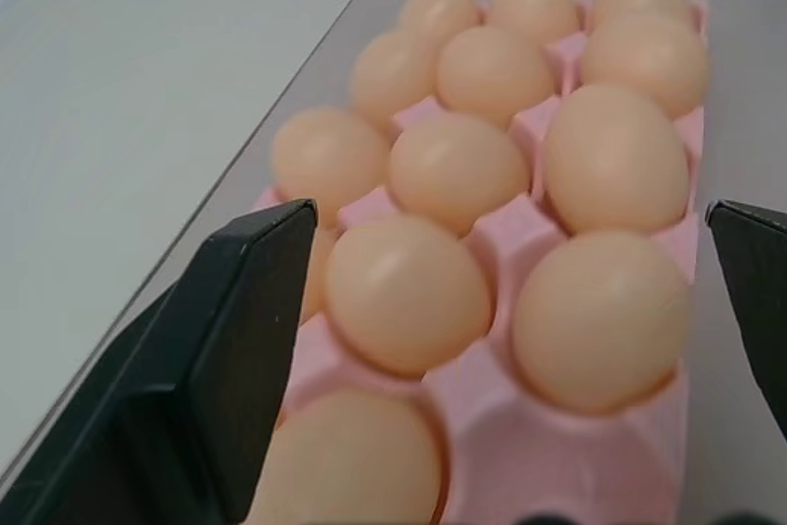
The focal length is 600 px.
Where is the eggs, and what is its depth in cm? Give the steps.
Pixel: (614, 154)
Edges: (543, 160), (685, 157)
Apparent size = √((685 − 543)² + (160 − 157)²) = 142 px
Real size ≈ 3.7 cm
Distance = focal length × real size ÷ apparent size = 600 × 3.7 ÷ 142 = 15.6 cm
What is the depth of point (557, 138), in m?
0.161
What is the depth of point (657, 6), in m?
0.215
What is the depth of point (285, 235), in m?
0.088
